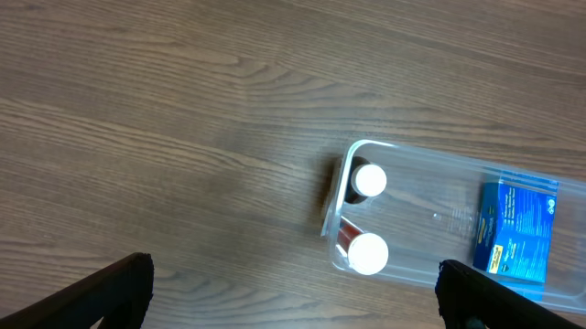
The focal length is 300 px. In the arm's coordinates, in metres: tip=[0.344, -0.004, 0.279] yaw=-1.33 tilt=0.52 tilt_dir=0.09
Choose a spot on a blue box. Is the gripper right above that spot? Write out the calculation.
Blue box: pixel (517, 210)
Spot straight below the gripper: (273, 205)
Error right in the picture ≈ 0.302 m
Error up in the picture ≈ -0.004 m
Picture right, in the arm's axes = (cos(yaw), sin(yaw)) = (cos(-1.33), sin(-1.33)) = (0.238, -0.971)
Picture up, in the arm's axes = (-sin(yaw), cos(yaw)) = (0.971, 0.238)
Move = error right · picture right + error up · picture up = 0.302 · (0.238, -0.971) + (-0.004) · (0.971, 0.238) = (0.068, -0.294) m
Target = tip + move = (0.344, -0.004) + (0.068, -0.294) = (0.412, -0.298) m
Distance to move = √(0.068² + (-0.294)²) = 0.302 m
Lined up (within 0.02 m)? 0.302 ≥ 0.02, so no
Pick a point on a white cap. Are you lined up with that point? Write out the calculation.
White cap: pixel (367, 248)
Spot straight below the gripper: (273, 205)
Error right in the picture ≈ 0.075 m
Error up in the picture ≈ -0.026 m
Picture right, in the arm's axes = (cos(yaw), sin(yaw)) = (cos(-1.33), sin(-1.33)) = (0.238, -0.971)
Picture up, in the arm's axes = (-sin(yaw), cos(yaw)) = (0.971, 0.238)
Move = error right · picture right + error up · picture up = 0.075 · (0.238, -0.971) + (-0.026) · (0.971, 0.238) = (-0.007, -0.079) m
Target = tip + move = (0.344, -0.004) + (-0.007, -0.079) = (0.337, -0.083) m
Distance to move = √((-0.007)² + (-0.079)²) = 0.079 m
Lined up (within 0.02 m)? 0.079 ≥ 0.02, so no
